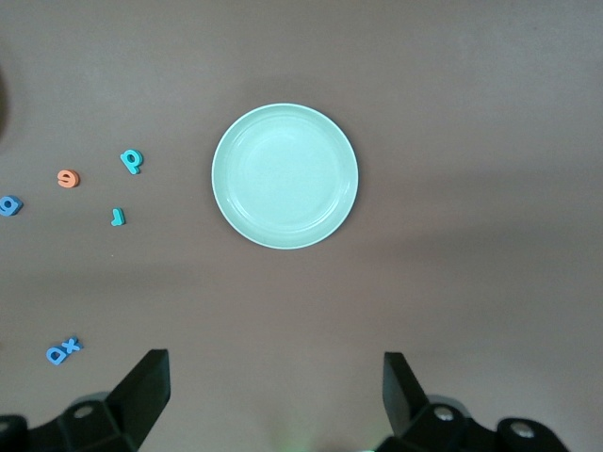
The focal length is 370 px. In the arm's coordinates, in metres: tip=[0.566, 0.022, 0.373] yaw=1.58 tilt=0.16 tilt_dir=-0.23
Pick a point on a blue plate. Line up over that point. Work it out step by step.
Blue plate: at (285, 167)
Spot straight below the gripper: (303, 200)
Offset right in the picture ≈ -0.024 m
Offset up in the picture ≈ 0.048 m
Picture right, in the arm's axes = (cos(yaw), sin(yaw)) = (cos(1.58), sin(1.58)) = (-0.009, 1.000)
Picture up, in the arm's axes = (-sin(yaw), cos(yaw)) = (-1.000, -0.009)
Move = offset right × picture right + offset up × picture up = -0.024 × (-0.009, 1.000) + 0.048 × (-1.000, -0.009) = (-0.048, -0.024) m
Goal = tip + move = (0.566, 0.022) + (-0.048, -0.024) = (0.518, -0.002) m
Distance to move = √((-0.048)² + (-0.024)²) = 0.054 m
Lined up before the move (within 0.02 m)? 0.054 ≥ 0.02, so no
